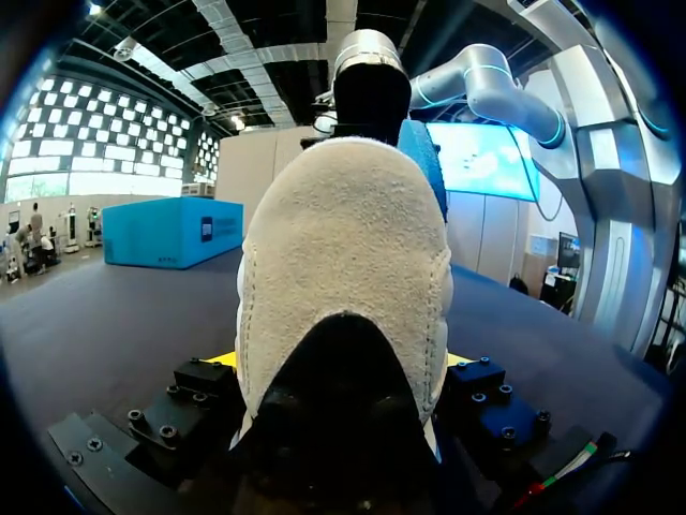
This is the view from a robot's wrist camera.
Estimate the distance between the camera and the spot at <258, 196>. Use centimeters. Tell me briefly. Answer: Looks like 240 cm.
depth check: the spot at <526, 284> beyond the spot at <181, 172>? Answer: No
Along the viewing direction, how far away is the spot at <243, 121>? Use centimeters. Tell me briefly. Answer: Maybe 473 cm.
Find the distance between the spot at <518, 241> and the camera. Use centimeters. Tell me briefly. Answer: Approximately 216 cm.
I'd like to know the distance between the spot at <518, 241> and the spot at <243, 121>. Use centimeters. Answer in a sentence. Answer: I get 640 cm.
